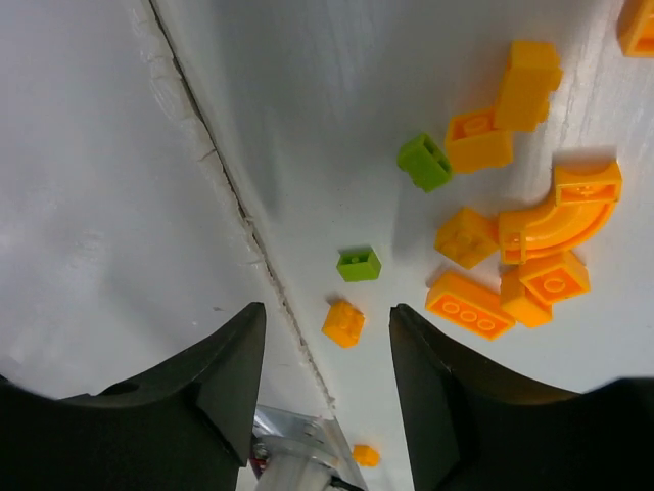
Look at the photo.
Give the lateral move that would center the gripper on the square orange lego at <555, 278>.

right 76 mm

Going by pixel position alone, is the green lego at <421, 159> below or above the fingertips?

above

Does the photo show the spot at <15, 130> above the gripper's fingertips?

yes

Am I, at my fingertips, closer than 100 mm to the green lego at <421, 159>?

yes

